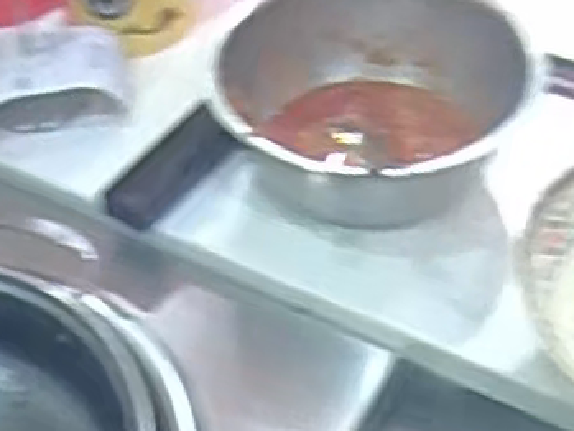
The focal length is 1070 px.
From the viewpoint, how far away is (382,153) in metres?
0.736

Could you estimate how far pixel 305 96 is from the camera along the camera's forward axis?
768 mm

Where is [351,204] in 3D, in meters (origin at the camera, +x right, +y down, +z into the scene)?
(0.042, -0.007, 0.715)

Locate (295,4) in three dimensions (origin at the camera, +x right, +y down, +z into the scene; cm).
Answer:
(0.5, -14.7, 74.7)

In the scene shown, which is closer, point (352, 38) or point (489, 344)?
point (489, 344)

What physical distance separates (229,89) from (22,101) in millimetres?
158

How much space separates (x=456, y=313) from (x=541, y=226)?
0.078 meters

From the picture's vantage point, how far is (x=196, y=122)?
29.48 inches

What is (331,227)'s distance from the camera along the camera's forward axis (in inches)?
28.03

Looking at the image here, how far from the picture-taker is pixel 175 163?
2.430 feet

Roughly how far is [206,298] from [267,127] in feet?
0.421

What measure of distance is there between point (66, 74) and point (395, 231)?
27.0 centimetres

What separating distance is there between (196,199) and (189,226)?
2.1 cm

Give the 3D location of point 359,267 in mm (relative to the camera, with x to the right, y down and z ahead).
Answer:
(46, 33, 690)

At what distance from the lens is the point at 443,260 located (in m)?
0.684

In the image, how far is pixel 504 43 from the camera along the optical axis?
70.1 cm

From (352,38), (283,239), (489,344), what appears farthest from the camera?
(352,38)

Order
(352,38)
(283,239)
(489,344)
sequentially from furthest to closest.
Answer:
(352,38) > (283,239) > (489,344)

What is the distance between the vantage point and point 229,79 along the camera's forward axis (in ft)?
2.389

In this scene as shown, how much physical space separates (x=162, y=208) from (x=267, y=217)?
0.073m

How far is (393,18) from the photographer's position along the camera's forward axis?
2.357 ft

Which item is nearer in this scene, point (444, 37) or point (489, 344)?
point (489, 344)

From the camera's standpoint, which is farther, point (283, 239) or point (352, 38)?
point (352, 38)
